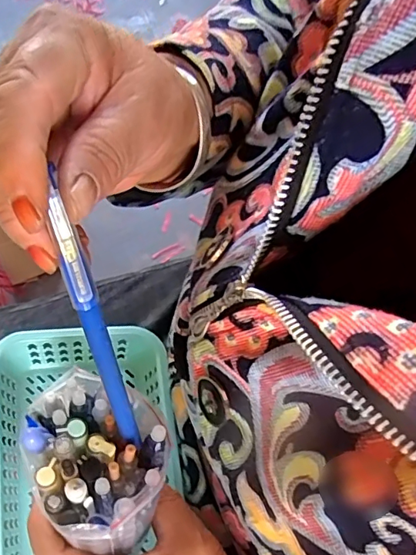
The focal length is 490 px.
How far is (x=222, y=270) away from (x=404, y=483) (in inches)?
4.40

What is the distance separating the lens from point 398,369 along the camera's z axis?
0.13 m

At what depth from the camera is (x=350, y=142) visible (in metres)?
0.17

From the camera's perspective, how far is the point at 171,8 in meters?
1.36

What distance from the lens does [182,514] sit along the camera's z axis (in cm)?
25.4

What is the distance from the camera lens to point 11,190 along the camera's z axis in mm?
149

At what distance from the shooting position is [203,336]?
0.743 ft

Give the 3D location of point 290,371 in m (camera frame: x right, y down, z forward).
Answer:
(0.029, 0.037, 0.190)

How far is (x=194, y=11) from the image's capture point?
4.589ft

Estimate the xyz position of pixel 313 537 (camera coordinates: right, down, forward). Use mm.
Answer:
(40, 102, 187)

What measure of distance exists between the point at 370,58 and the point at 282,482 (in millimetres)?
148

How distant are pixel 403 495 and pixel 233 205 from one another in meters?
0.15

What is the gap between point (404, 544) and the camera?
165 mm

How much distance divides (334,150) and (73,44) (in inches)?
3.62

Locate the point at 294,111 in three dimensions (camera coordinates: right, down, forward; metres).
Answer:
(0.035, -0.070, 0.249)

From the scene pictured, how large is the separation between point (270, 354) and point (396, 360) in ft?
0.22

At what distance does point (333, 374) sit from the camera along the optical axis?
14.2 centimetres
